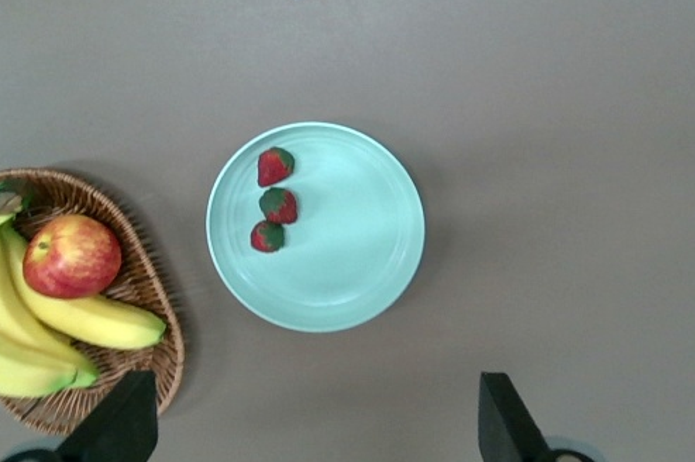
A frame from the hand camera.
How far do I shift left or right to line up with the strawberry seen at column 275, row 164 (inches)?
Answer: Left 2.3 in.
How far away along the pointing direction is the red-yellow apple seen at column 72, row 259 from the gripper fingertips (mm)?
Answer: 290 mm.
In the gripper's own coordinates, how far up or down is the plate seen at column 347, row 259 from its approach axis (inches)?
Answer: Down 1.9 in.
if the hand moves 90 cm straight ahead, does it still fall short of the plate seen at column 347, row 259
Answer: No.
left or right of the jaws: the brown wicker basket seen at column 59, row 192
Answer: Left.
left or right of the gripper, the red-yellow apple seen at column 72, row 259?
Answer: Left.
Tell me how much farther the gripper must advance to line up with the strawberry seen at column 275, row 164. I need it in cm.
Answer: 32.4 cm.
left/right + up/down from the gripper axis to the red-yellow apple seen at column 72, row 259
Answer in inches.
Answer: Left 8.9 in / down 1.3 in.
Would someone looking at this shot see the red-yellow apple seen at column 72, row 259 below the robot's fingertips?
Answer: No.
